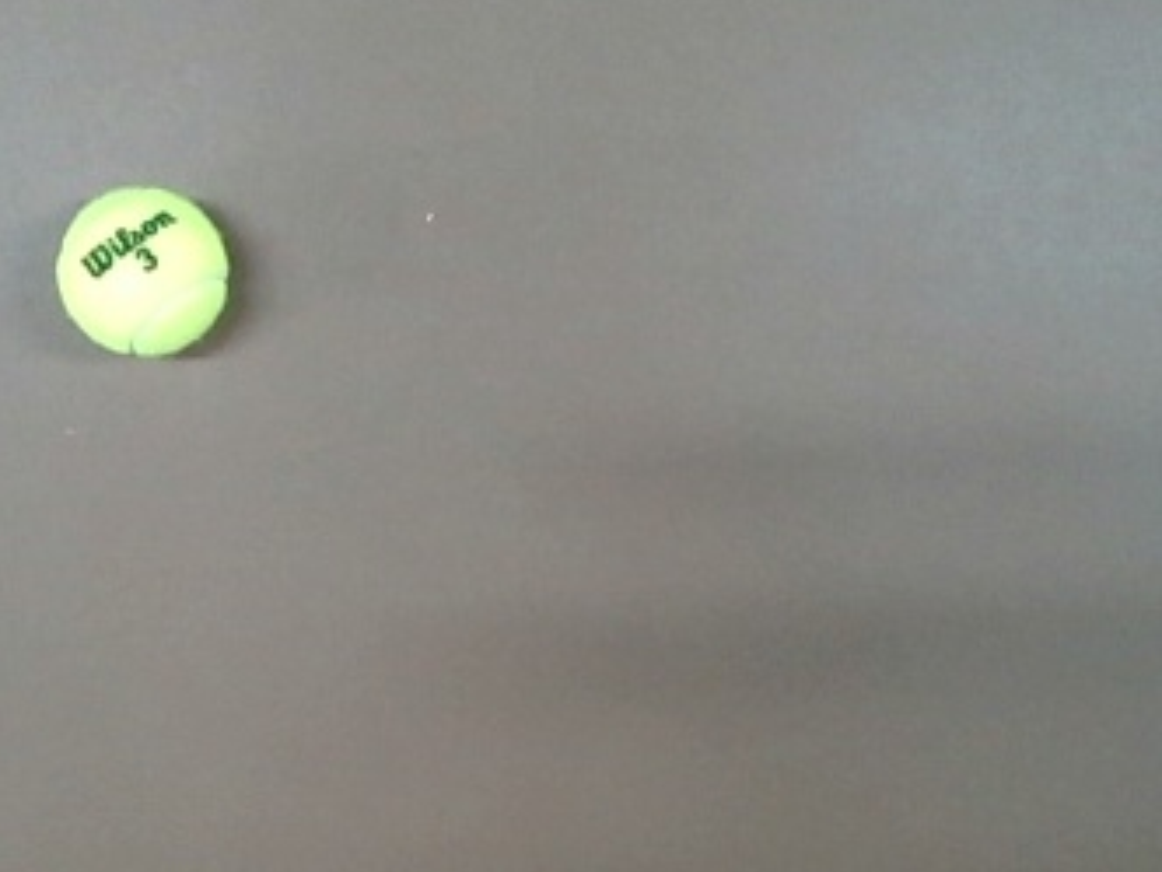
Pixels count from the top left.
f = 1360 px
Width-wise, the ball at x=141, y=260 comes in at 0.066m.
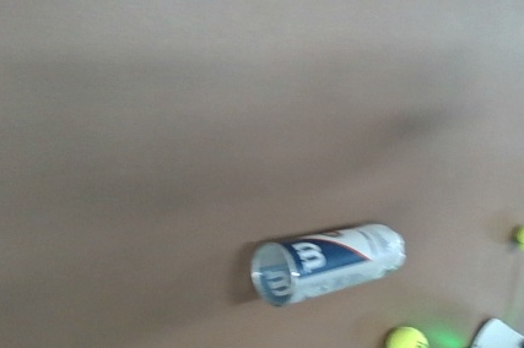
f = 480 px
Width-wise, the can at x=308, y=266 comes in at 0.072m.
